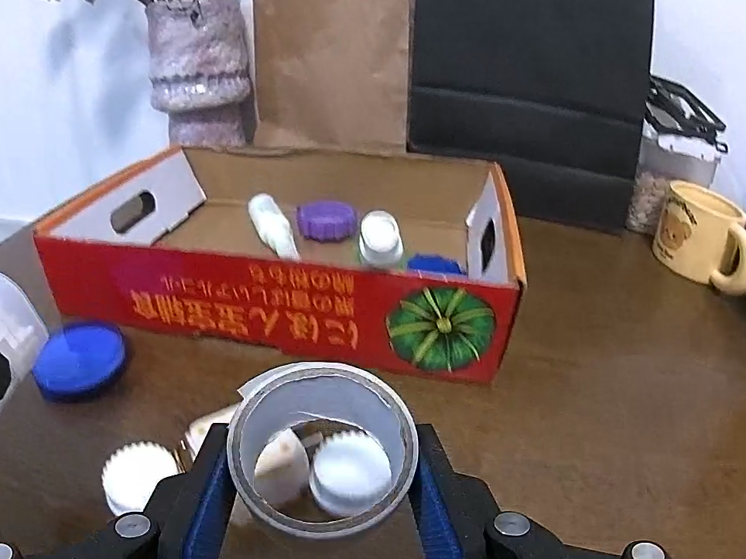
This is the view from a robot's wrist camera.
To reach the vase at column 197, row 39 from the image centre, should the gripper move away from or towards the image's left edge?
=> Towards
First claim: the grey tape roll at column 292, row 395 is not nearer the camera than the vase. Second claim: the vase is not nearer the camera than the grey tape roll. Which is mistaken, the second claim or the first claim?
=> The first claim
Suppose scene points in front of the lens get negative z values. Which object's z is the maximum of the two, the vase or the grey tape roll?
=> The grey tape roll
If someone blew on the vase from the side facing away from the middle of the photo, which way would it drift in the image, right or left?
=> Right
